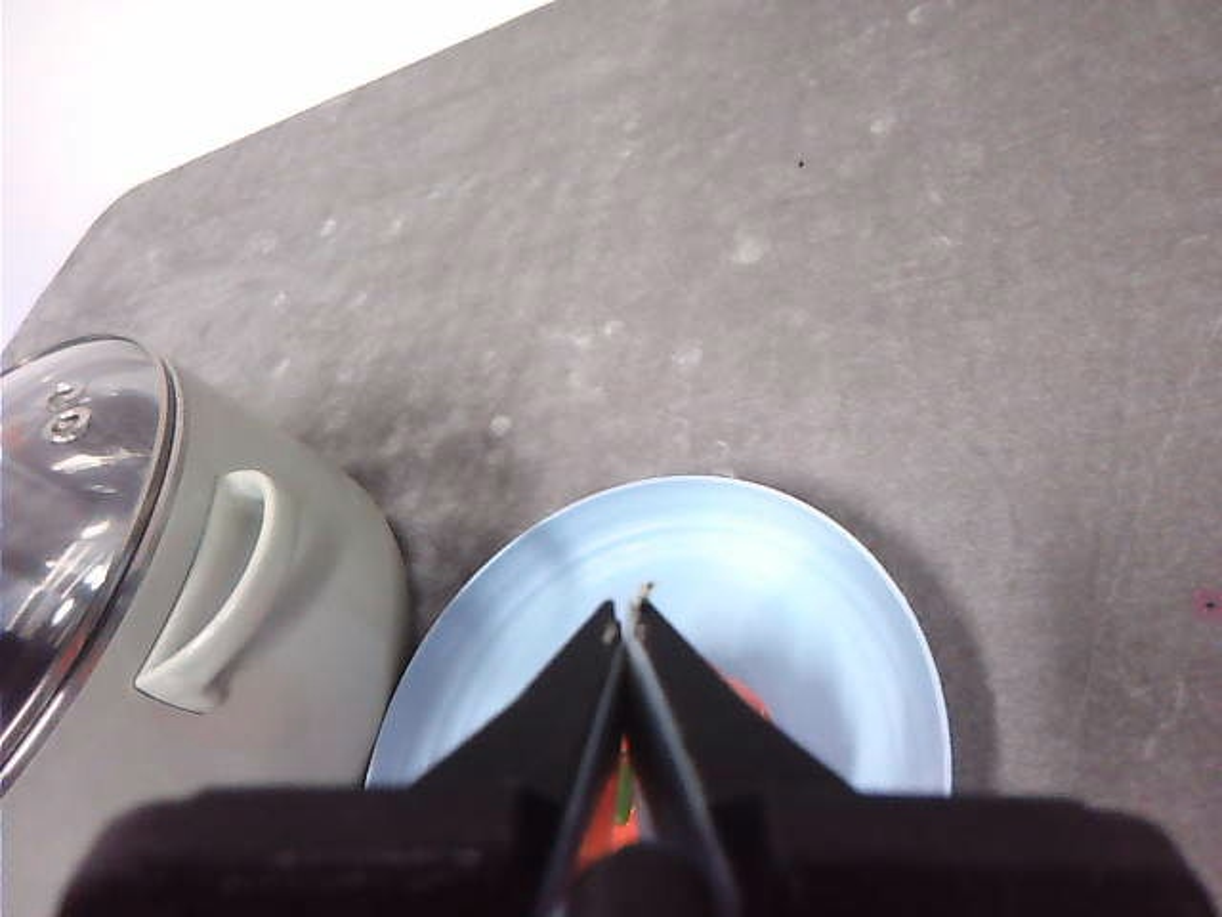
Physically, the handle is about 7.0 centimetres in length.
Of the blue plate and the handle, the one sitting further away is the blue plate.
